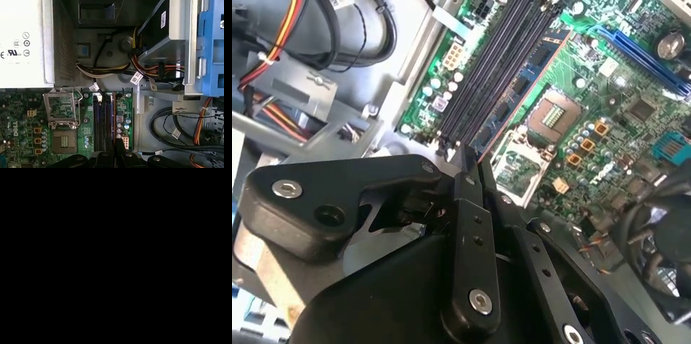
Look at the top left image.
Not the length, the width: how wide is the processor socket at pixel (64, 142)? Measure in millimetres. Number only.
40
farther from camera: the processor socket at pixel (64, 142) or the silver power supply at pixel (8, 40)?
processor socket
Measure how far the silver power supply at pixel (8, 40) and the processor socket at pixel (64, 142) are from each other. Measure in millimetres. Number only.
195
